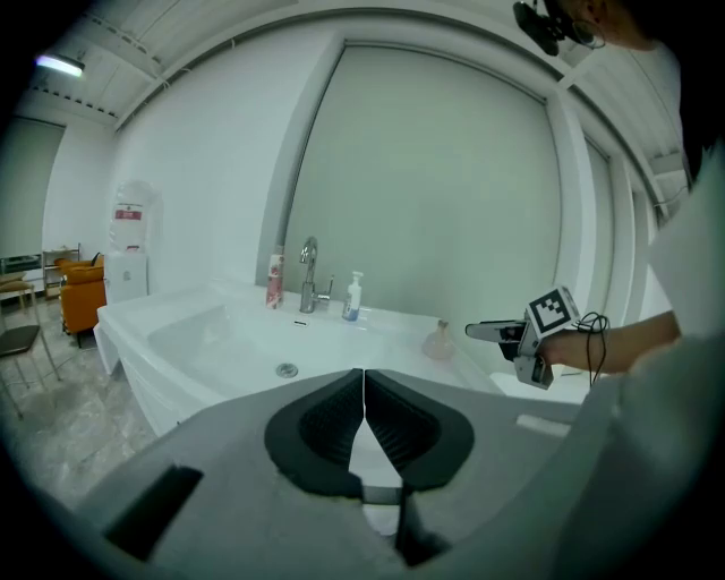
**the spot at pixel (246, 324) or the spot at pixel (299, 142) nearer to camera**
For the spot at pixel (246, 324) versus the spot at pixel (299, 142), closer to the camera is the spot at pixel (246, 324).

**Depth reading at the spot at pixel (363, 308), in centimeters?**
The picture puts the spot at pixel (363, 308) at a depth of 64.7 centimetres.

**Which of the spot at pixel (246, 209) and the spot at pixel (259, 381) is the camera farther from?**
For the spot at pixel (246, 209) versus the spot at pixel (259, 381), the deeper object is the spot at pixel (246, 209).

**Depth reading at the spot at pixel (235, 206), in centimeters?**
Along the camera's viewing axis, the spot at pixel (235, 206) is 60.4 centimetres out.

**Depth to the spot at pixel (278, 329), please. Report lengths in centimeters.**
From the lens, the spot at pixel (278, 329) is about 53.8 centimetres away.

